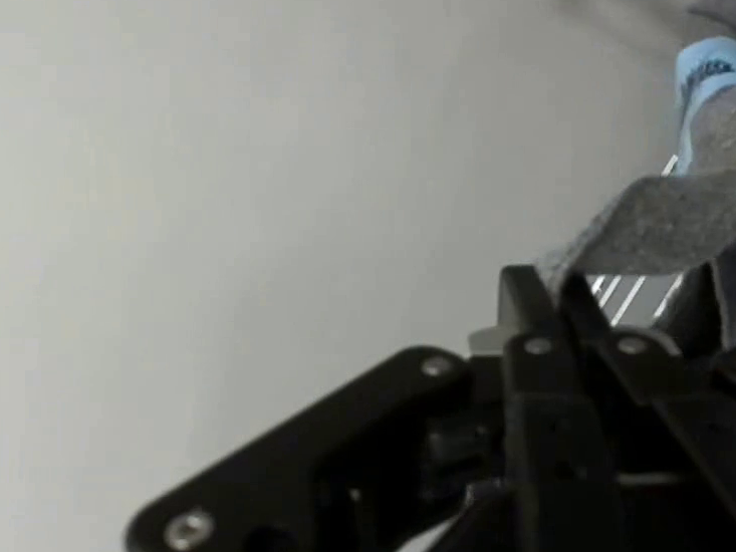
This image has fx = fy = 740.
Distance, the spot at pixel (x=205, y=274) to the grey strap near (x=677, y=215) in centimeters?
64.3 cm.

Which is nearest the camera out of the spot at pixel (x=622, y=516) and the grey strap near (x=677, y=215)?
The spot at pixel (x=622, y=516).

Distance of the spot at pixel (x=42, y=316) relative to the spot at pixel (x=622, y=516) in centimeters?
69.2 cm.

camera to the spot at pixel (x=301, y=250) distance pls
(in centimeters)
80.4 cm.

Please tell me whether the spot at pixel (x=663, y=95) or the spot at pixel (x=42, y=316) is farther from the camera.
The spot at pixel (x=663, y=95).

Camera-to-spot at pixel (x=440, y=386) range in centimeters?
11.6 cm.

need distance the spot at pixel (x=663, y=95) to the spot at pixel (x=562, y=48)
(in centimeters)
20.5 cm.

